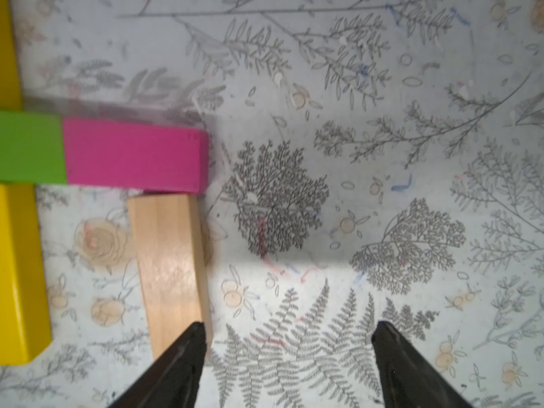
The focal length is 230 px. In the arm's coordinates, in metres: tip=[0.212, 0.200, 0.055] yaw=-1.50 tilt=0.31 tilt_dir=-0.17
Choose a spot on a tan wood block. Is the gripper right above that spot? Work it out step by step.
Tan wood block: at (165, 221)
Spot straight below the gripper: (285, 279)
Gap right in the image ≈ -0.063 m
Gap up in the image ≈ 0.038 m
Image right, in the arm's axes = (cos(yaw), sin(yaw)) = (cos(-1.50), sin(-1.50)) = (0.071, -0.997)
Image up, in the arm's axes = (-sin(yaw), cos(yaw)) = (0.997, 0.071)
Move = gap right * image right + gap up * image up = -0.063 * (0.071, -0.997) + 0.038 * (0.997, 0.071) = (0.033, 0.066) m
Target = tip + move = (0.212, 0.200) + (0.033, 0.066) = (0.245, 0.266) m
Distance to move = sqrt(0.033^2 + 0.066^2) = 0.074 m
Lined up (within 0.02 m)? 0.074 >= 0.02, so no
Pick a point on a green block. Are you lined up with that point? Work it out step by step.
Green block: at (29, 146)
Spot straight below the gripper: (285, 279)
Gap right in the image ≈ -0.117 m
Gap up in the image ≈ 0.071 m
Image right, in the arm's axes = (cos(yaw), sin(yaw)) = (cos(-1.50), sin(-1.50)) = (0.071, -0.997)
Image up, in the arm's axes = (-sin(yaw), cos(yaw)) = (0.997, 0.071)
Move = gap right * image right + gap up * image up = -0.117 * (0.071, -0.997) + 0.071 * (0.997, 0.071) = (0.062, 0.122) m
Target = tip + move = (0.212, 0.200) + (0.062, 0.122) = (0.274, 0.322) m
Distance to move = sqrt(0.062^2 + 0.122^2) = 0.137 m
Lined up (within 0.02 m)? 0.137 >= 0.02, so no
